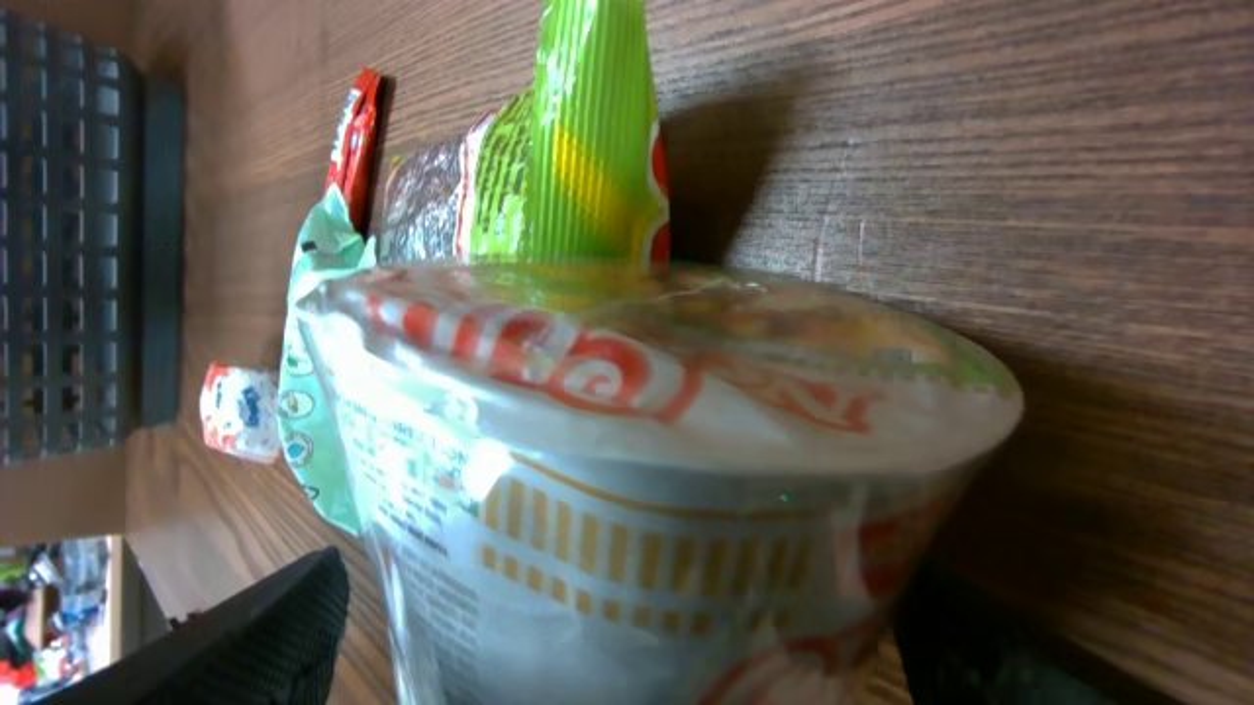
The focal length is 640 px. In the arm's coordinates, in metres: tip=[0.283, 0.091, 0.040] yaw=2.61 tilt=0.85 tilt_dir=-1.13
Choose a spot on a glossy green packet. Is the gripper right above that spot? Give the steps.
Glossy green packet: pixel (541, 188)
Where the gripper would land: (619, 583)
Error right in the picture ≈ -0.031 m
Error up in the picture ≈ 0.066 m
Picture right, in the arm's axes = (cos(yaw), sin(yaw)) = (cos(2.61), sin(2.61)) = (-0.862, 0.507)
Picture up, in the arm's axes = (-sin(yaw), cos(yaw)) = (-0.507, -0.862)
Move = error right × picture right + error up × picture up = -0.031 × (-0.862, 0.507) + 0.066 × (-0.507, -0.862) = (-0.007, -0.073) m
Goal = tip + move = (0.283, 0.091) + (-0.007, -0.073) = (0.276, 0.018) m
Length of the move = √((-0.007)² + (-0.073)²) = 0.073 m
Lined up (within 0.02 m)? 0.073 ≥ 0.02, so no
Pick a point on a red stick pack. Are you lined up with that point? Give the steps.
Red stick pack: pixel (359, 120)
Where the gripper would land: (619, 583)
Error right in the picture ≈ -0.205 m
Error up in the picture ≈ 0.136 m
Picture right, in the arm's axes = (cos(yaw), sin(yaw)) = (cos(2.61), sin(2.61)) = (-0.862, 0.507)
Picture up, in the arm's axes = (-sin(yaw), cos(yaw)) = (-0.507, -0.862)
Move = error right × picture right + error up × picture up = -0.205 × (-0.862, 0.507) + 0.136 × (-0.507, -0.862) = (0.108, -0.221) m
Goal = tip + move = (0.283, 0.091) + (0.108, -0.221) = (0.391, -0.130) m
Length of the move = √(0.108² + (-0.221)²) = 0.246 m
Lined up (within 0.02 m)? 0.246 ≥ 0.02, so no
